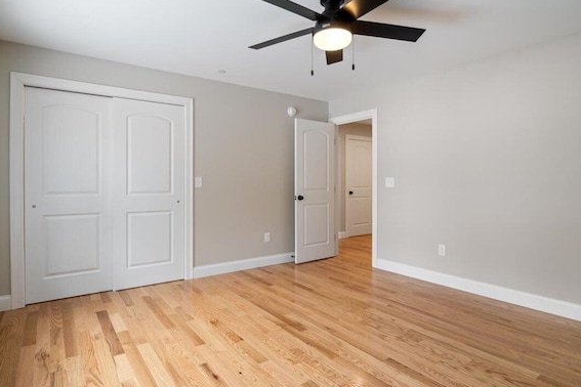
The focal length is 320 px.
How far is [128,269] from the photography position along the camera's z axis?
3427mm

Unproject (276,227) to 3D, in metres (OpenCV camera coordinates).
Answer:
(-0.21, 0.48, 4.54)

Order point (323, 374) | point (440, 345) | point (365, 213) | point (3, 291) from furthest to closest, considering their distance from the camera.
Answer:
1. point (365, 213)
2. point (3, 291)
3. point (440, 345)
4. point (323, 374)

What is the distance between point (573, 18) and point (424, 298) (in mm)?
2636

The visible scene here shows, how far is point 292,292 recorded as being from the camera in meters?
3.36

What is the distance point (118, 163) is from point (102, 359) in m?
1.99

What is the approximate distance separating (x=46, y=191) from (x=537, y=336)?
171 inches

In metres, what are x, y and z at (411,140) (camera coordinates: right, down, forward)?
(1.49, -0.66, 3.97)

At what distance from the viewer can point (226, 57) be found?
322 cm

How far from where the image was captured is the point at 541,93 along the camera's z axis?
9.56 ft

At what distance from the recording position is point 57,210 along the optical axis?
3056mm

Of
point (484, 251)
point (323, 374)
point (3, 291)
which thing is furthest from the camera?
point (484, 251)

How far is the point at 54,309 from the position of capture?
9.33 feet

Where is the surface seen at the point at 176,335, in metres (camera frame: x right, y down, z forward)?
(-0.85, 1.06, 2.39)

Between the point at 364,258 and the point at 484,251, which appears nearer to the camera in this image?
the point at 484,251

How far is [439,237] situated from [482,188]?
2.36 ft

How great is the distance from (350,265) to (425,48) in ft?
9.23

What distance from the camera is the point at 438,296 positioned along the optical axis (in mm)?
3292

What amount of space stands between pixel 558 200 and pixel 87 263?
4.47m

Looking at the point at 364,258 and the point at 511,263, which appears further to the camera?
the point at 364,258

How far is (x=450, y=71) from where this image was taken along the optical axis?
140 inches

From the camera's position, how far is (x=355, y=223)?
273 inches
